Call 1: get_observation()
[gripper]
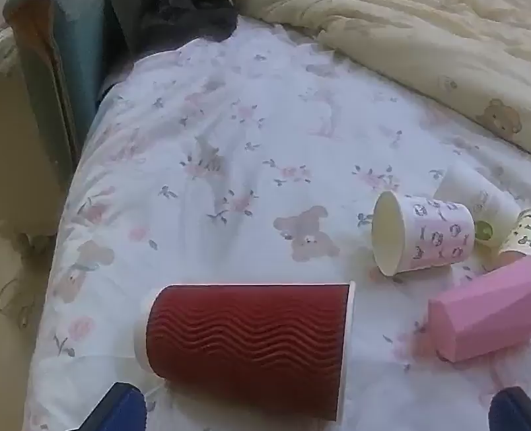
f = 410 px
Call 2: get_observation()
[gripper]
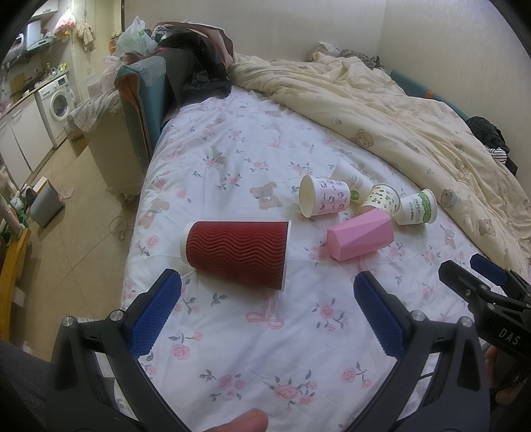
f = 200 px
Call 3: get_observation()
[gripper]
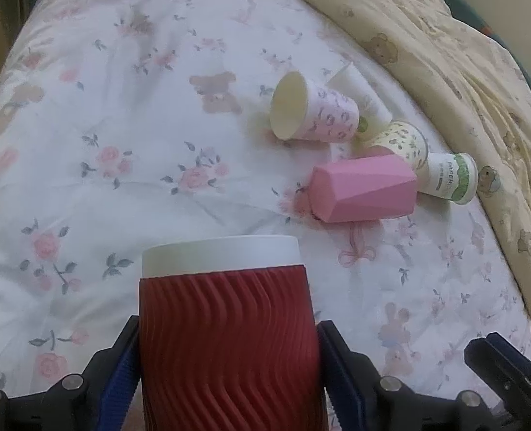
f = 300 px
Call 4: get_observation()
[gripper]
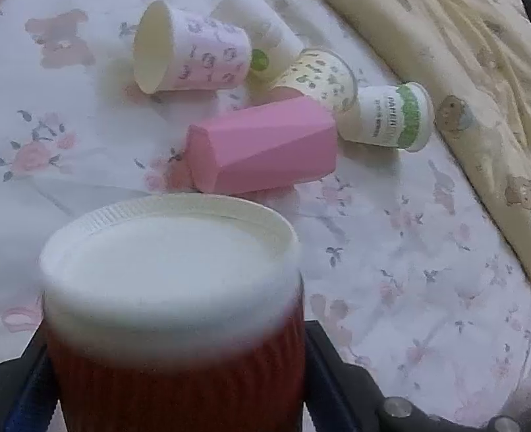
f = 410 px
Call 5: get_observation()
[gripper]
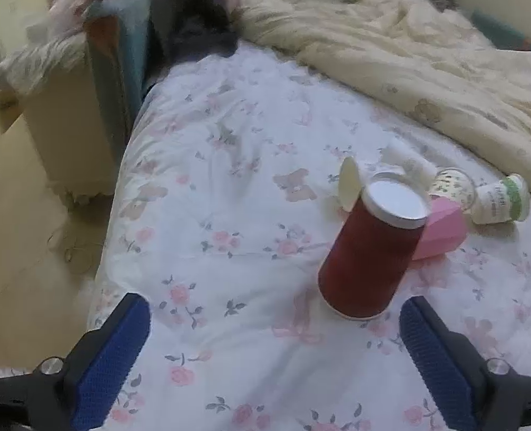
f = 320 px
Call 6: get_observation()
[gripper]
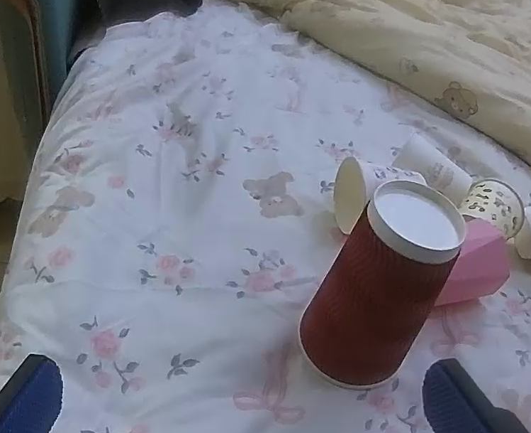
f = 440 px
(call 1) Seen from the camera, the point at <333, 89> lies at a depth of 574 mm.
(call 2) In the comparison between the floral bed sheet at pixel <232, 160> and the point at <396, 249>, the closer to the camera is the point at <396, 249>.
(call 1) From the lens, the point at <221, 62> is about 623 mm away.
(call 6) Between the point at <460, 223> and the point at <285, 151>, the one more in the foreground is the point at <460, 223>.
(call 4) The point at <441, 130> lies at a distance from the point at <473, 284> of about 197 mm.
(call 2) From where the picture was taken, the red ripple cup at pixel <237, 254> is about 213 mm away.
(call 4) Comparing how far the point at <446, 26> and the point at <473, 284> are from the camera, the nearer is the point at <473, 284>.
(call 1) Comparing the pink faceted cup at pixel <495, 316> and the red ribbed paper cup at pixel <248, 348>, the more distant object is the pink faceted cup.
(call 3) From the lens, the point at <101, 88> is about 227 mm away.
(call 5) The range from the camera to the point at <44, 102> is 660 mm.
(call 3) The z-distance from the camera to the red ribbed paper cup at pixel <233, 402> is 74 mm.
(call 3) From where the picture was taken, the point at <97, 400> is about 60 mm away.
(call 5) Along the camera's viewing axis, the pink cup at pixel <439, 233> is 323 mm out.
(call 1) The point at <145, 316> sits 237 mm from the camera.
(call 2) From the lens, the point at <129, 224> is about 825 mm away.
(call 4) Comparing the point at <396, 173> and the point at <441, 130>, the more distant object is the point at <441, 130>.
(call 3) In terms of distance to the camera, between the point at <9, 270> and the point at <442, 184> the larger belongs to the point at <442, 184>.
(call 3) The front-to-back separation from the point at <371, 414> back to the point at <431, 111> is 375 mm.
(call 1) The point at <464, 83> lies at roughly 514 mm from the camera.
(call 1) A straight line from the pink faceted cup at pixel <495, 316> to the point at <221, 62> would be 546 mm long.
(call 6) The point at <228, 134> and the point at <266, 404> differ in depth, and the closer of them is the point at <266, 404>.
